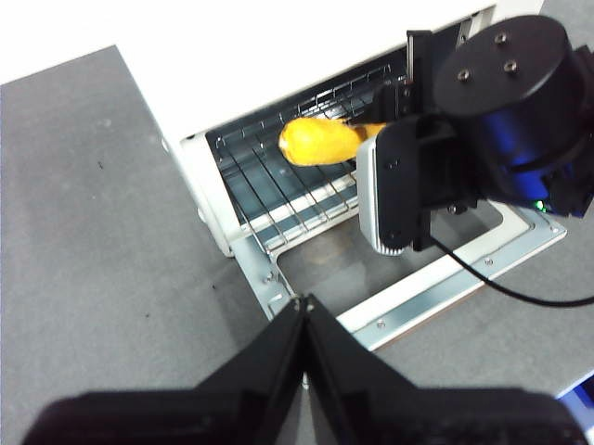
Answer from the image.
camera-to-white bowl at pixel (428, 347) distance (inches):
not visible
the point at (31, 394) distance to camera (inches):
16
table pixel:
(112, 233)
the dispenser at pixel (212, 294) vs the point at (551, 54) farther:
not in this picture
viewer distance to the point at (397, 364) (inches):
15
